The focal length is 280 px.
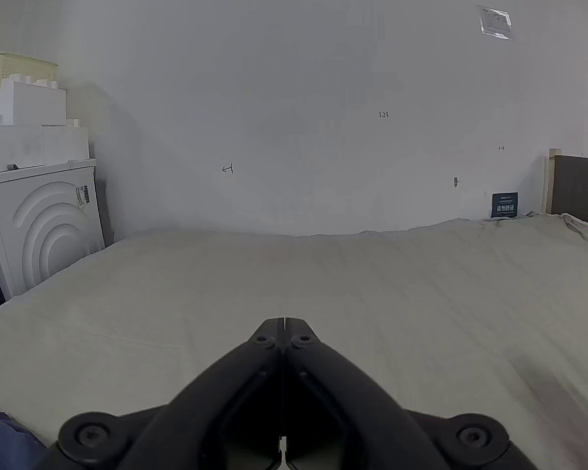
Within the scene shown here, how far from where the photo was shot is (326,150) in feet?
3.445

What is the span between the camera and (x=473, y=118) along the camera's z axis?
99.5 cm

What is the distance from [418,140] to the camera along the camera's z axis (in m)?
1.032

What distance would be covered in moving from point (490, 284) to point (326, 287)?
40.2 centimetres

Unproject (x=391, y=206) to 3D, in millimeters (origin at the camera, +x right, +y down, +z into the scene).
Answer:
(405, -111, 1110)

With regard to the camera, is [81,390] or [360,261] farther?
[360,261]

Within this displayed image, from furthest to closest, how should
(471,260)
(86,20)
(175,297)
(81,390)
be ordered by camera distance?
1. (86,20)
2. (471,260)
3. (175,297)
4. (81,390)

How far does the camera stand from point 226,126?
102.7 cm

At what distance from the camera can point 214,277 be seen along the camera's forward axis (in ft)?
2.277

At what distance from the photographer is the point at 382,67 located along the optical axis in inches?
37.27

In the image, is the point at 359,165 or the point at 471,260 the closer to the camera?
the point at 471,260

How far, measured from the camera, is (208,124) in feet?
3.361

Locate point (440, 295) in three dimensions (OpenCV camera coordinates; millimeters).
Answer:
(321, 140, 557)

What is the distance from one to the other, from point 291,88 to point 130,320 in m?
0.950

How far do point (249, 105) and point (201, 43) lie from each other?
1.166 ft

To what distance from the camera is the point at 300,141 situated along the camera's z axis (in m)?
1.041

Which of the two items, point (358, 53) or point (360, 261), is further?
point (358, 53)

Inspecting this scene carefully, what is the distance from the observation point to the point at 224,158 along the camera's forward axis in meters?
1.064

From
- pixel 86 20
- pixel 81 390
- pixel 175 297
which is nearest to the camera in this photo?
pixel 81 390

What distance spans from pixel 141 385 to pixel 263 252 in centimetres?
58.9

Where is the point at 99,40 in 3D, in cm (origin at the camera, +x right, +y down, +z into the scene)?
(-94.8, -91.2, 89.2)

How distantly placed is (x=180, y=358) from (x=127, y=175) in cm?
100.6

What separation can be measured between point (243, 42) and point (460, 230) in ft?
3.734
